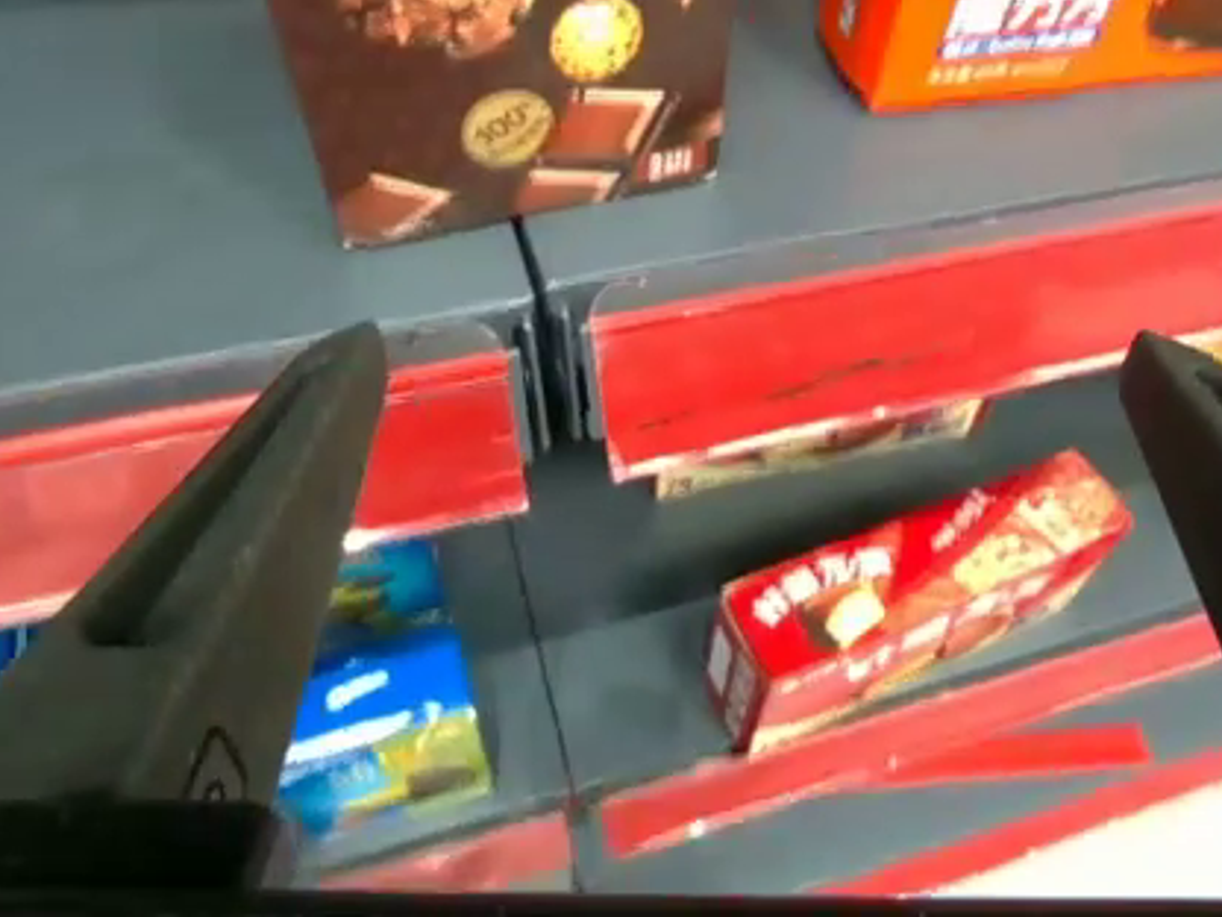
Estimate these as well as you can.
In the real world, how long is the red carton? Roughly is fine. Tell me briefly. The overall length of the red carton works out to 20 centimetres.
